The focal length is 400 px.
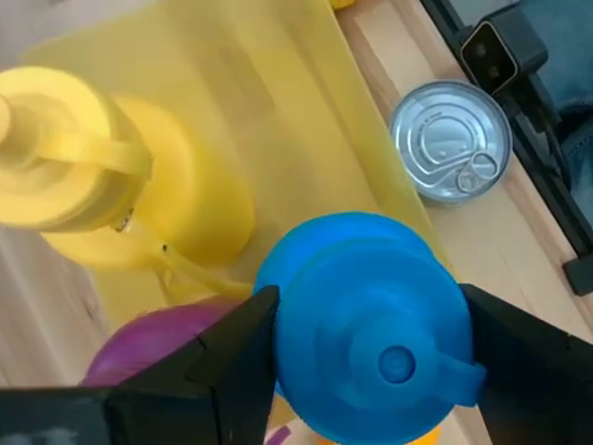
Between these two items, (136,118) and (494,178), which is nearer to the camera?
(136,118)

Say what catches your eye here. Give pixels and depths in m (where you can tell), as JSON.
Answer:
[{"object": "blue bottle", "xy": [366, 328], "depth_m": 0.076}, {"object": "purple bottle", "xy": [150, 352]}]

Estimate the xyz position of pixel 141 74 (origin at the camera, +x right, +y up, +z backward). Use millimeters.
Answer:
(-113, 109, -307)

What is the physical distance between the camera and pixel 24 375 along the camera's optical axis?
0.291 metres

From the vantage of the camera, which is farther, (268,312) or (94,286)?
(94,286)

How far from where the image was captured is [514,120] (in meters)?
0.294

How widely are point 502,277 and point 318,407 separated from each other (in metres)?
0.244

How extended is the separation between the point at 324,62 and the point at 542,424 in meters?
0.283

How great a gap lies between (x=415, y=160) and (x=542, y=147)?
113 mm

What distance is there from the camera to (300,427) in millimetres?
276

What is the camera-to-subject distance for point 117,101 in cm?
16.1

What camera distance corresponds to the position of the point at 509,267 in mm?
280

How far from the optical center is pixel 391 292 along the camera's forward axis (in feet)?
0.280

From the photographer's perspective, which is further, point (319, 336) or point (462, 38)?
point (462, 38)

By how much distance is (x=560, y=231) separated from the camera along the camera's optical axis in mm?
281

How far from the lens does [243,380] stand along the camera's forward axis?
0.229 feet

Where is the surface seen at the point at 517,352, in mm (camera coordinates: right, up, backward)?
(42, -25, -71)

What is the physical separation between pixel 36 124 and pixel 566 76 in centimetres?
58.1
